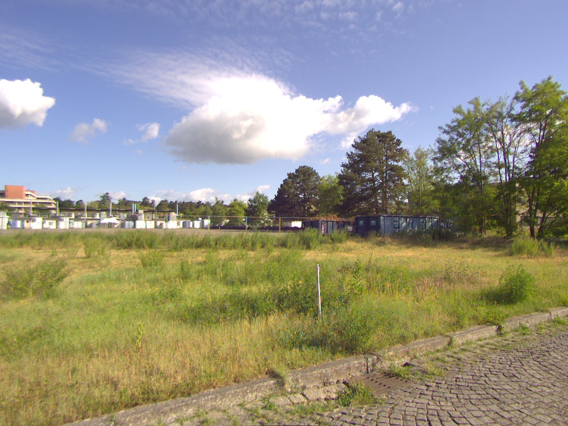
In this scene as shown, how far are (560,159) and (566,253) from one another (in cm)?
843

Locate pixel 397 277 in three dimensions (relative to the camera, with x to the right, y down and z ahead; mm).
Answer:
(2203, 1200, 6754)

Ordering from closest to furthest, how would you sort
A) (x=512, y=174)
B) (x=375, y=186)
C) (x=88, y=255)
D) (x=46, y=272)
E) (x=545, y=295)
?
1. (x=545, y=295)
2. (x=46, y=272)
3. (x=88, y=255)
4. (x=512, y=174)
5. (x=375, y=186)

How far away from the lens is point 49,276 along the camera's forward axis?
7366mm

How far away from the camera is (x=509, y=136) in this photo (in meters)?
22.4

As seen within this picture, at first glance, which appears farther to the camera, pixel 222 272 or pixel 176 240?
pixel 176 240

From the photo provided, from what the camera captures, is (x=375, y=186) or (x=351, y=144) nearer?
(x=375, y=186)

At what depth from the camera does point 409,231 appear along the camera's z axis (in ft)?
78.5

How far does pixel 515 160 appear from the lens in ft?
85.9

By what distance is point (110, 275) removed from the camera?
844cm

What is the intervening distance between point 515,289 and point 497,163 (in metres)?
19.5

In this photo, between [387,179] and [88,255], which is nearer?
[88,255]

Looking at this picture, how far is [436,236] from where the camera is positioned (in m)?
23.6

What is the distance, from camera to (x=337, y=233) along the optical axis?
66.0 ft

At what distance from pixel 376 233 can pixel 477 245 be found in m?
6.30

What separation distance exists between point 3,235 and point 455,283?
840 inches

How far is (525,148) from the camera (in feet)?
76.3

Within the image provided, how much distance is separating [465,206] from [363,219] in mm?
8756

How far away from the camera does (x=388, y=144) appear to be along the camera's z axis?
69078mm

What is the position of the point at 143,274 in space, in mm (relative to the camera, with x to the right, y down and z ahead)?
(-3401, 1442, 8482)

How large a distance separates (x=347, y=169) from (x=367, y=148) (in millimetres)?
8262

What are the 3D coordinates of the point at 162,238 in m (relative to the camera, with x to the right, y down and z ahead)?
(-6.24, 1.25, 17.99)

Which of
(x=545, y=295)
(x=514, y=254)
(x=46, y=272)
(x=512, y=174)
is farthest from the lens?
(x=512, y=174)
